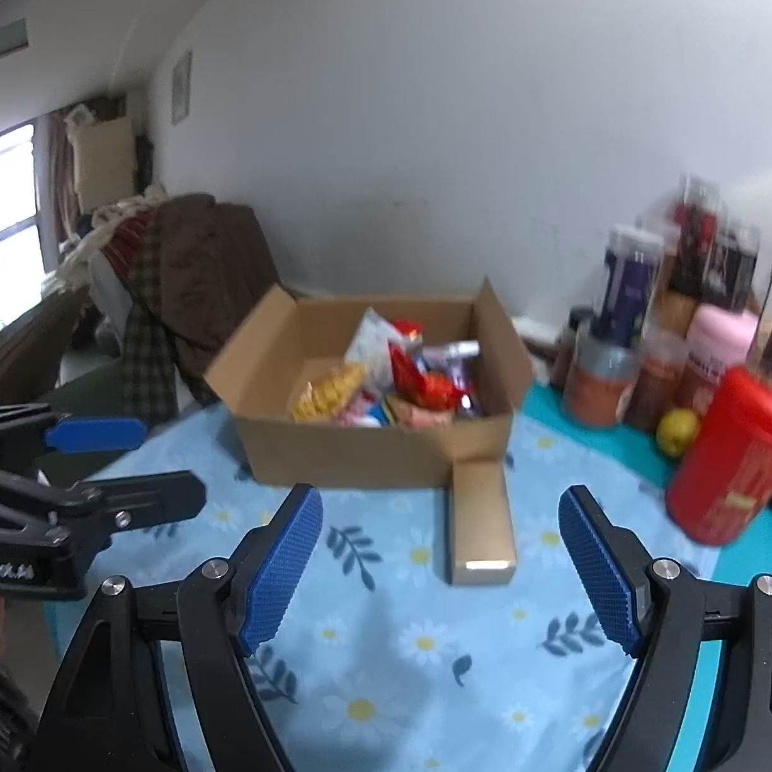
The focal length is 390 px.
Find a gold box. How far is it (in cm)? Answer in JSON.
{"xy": [481, 530], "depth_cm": 26.8}
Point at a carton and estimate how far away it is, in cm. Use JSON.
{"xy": [348, 453], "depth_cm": 30.5}
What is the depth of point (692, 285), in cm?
40.8
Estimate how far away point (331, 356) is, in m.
0.517
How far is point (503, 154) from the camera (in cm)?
55.2
